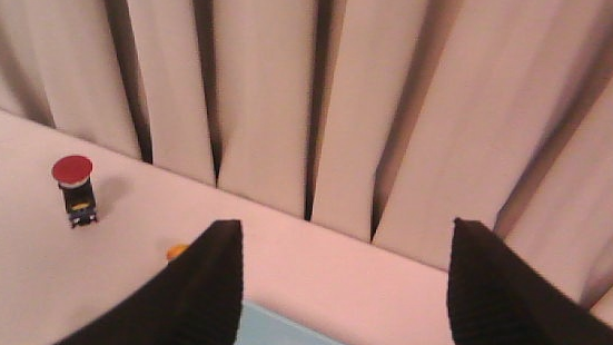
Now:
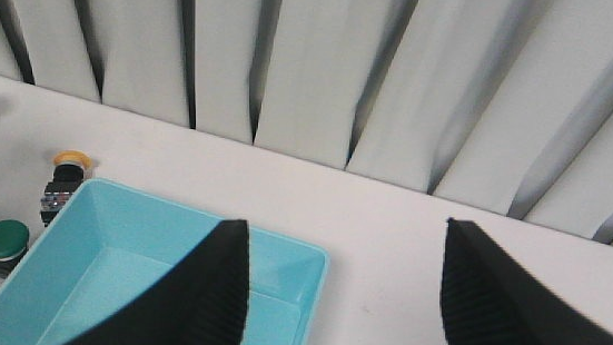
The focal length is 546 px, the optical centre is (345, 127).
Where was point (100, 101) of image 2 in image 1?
[215, 185]
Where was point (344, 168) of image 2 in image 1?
hidden
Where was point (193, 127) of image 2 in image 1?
[307, 218]
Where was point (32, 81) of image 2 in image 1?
[150, 160]
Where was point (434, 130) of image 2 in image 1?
[596, 246]
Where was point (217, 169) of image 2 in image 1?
[333, 270]
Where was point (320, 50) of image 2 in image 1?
[469, 150]
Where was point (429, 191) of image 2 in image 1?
hidden
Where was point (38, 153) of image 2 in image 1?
[151, 243]
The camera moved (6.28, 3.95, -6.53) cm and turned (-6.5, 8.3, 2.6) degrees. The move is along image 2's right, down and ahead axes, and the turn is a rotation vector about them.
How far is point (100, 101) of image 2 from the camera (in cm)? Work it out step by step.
Same point in image 1: (215, 185)
Lens distortion: small
Without the rotation = (215, 185) rotated by (6.5, -8.3, -2.6) degrees = (130, 132)
Parallax in y = 132 - 101 = 31 px
Pixels from centre = 132 - 127 = 5 px
Depth = (focal length * move down - pixels from centre * move ahead) / parallax = (546 * 3.95 - 5 * (-6.53)) / 31 = (2156.7 - (-32.65)) / 31 = 2189.35 / 31 = 70.6 cm
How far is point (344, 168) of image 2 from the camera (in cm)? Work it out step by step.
Same point in image 1: hidden, so can't triangulate
Estimated depth: about 71.7 cm
